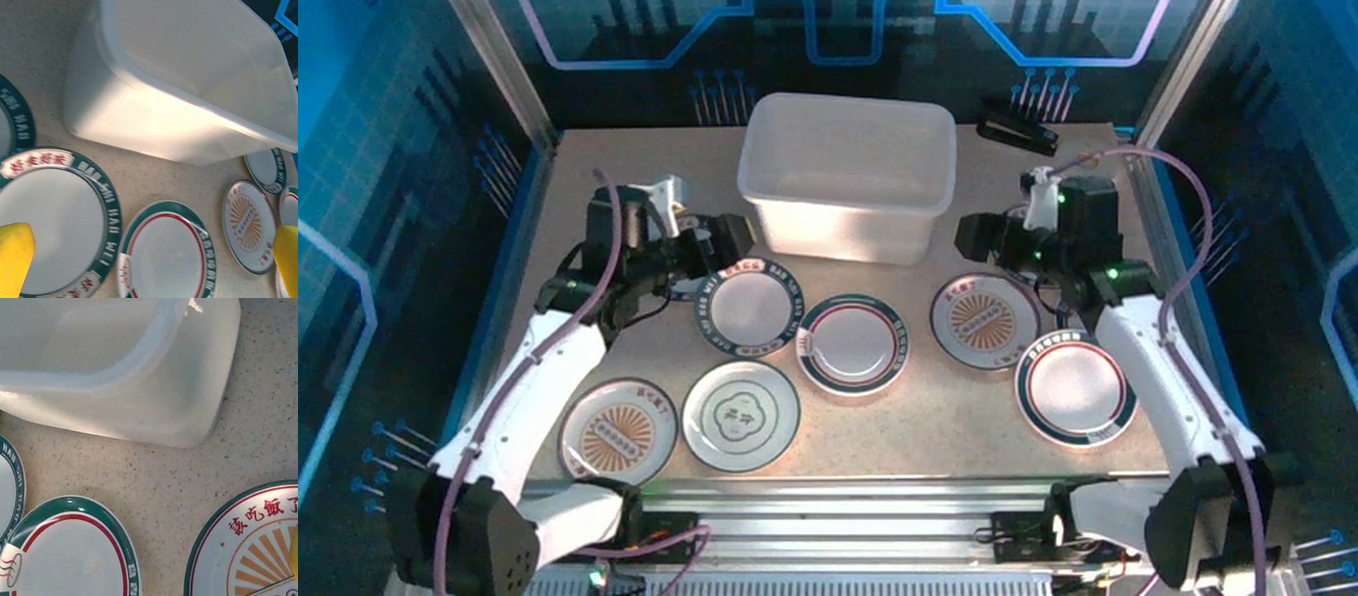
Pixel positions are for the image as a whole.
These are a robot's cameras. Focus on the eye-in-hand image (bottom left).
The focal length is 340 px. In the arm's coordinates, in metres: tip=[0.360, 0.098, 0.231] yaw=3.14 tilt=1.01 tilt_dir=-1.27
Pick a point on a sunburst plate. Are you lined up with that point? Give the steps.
Sunburst plate: at (273, 557)
Going straight down, the gripper lands at: (259, 572)
Gap right in the image ≈ 0.012 m
Gap up in the image ≈ 0.010 m
Image right, in the arm's axes = (cos(yaw), sin(yaw)) = (cos(3.14), sin(3.14)) = (-1.000, 0.002)
Image up, in the arm's axes = (-sin(yaw), cos(yaw)) = (-0.002, -1.000)
Move = gap right × image right + gap up × image up = 0.012 × (-1.000, 0.002) + 0.010 × (-0.002, -1.000) = (-0.012, -0.010) m
Target = tip + move = (0.360, 0.098) + (-0.012, -0.010) = (0.348, 0.088) m
Distance to move = √((-0.012)² + (-0.010)²) = 0.016 m
Lined up (within 0.02 m)? 0.016 < 0.02, so yes
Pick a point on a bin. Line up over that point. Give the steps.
Bin: at (76, 318)
Going straight down, the gripper lands at: (259, 572)
Gap right in the image ≈ -0.193 m
Gap up in the image ≈ 0.333 m
Image right, in the arm's axes = (cos(yaw), sin(yaw)) = (cos(3.14), sin(3.14)) = (-1.000, 0.002)
Image up, in the arm's axes = (-sin(yaw), cos(yaw)) = (-0.002, -1.000)
Move = gap right × image right + gap up × image up = -0.193 × (-1.000, 0.002) + 0.333 × (-0.002, -1.000) = (0.192, -0.333) m
Target = tip + move = (0.360, 0.098) + (0.192, -0.333) = (0.552, -0.235) m
Distance to move = √(0.192² + (-0.333)²) = 0.384 m
Lined up before the move (within 0.02 m)? 0.384 ≥ 0.02, so no
